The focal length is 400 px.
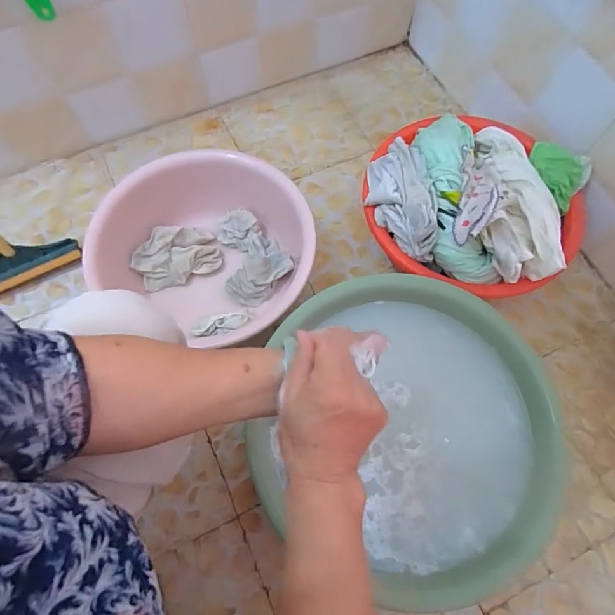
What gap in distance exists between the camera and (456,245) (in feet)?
2.181

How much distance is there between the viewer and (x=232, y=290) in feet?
2.608

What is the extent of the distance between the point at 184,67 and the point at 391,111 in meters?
0.503

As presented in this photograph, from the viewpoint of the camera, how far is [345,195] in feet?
3.041

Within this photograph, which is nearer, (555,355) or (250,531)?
(250,531)

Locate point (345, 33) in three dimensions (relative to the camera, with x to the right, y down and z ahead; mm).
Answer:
(90, -654, 953)

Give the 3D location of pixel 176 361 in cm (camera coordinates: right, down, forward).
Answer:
(-10.7, 4.4, 32.6)

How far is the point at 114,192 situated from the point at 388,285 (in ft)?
1.773

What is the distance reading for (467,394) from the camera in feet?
2.061

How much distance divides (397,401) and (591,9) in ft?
2.364

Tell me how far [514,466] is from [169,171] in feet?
2.524

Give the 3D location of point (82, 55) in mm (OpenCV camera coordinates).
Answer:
(-433, -486, 770)

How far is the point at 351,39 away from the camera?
97.8 centimetres

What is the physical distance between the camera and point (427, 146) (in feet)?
2.412

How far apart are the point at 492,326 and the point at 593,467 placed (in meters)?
0.322

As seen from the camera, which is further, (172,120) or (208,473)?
(172,120)

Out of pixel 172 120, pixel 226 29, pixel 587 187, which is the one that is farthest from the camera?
pixel 172 120

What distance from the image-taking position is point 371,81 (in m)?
1.046

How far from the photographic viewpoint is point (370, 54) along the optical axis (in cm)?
109.0

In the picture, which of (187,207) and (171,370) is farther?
(187,207)

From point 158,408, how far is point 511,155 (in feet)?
2.381

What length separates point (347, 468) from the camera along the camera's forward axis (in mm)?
315

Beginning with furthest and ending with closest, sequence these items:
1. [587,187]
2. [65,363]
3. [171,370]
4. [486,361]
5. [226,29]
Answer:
[226,29]
[587,187]
[486,361]
[171,370]
[65,363]
